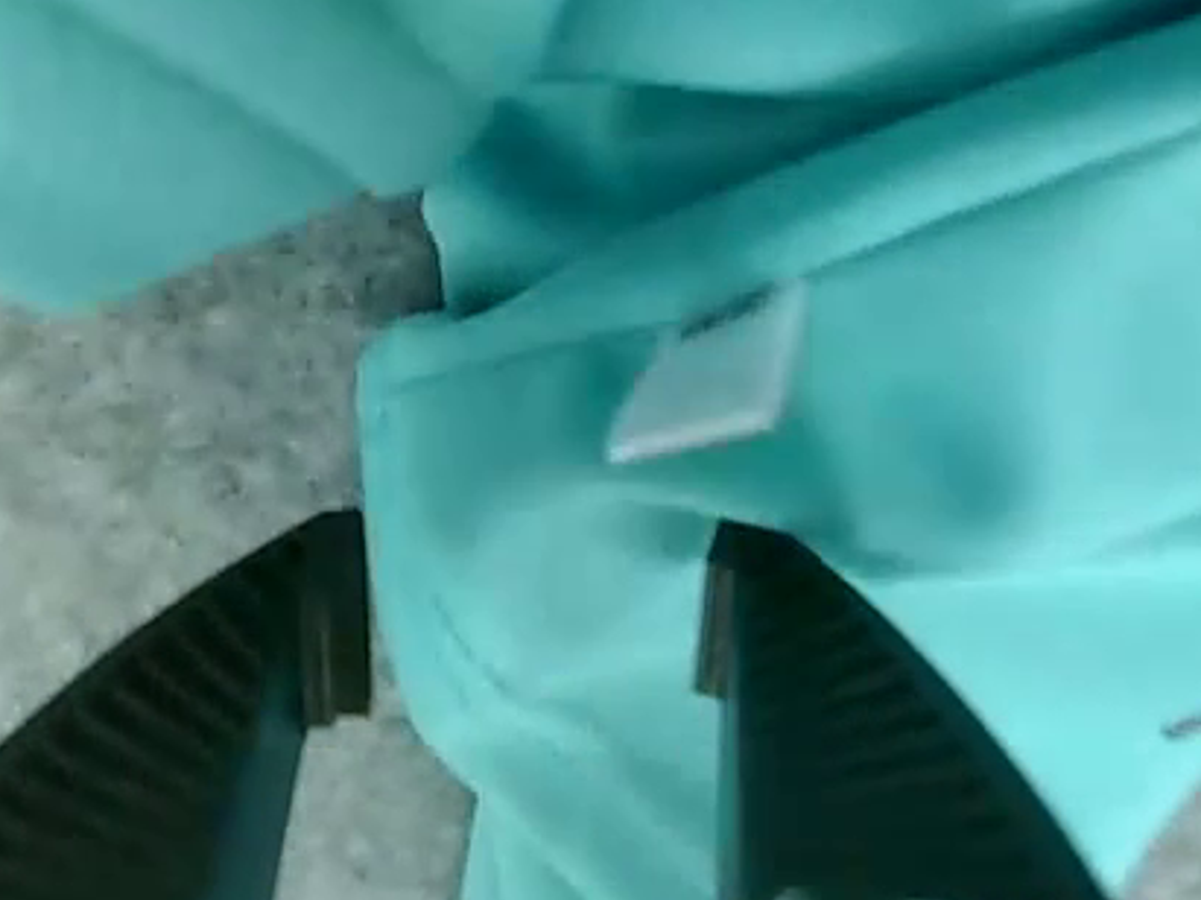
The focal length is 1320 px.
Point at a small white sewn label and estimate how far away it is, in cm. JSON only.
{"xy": [711, 390], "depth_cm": 12.6}
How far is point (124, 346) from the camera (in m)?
0.147
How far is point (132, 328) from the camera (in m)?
0.146
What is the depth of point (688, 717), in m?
0.146
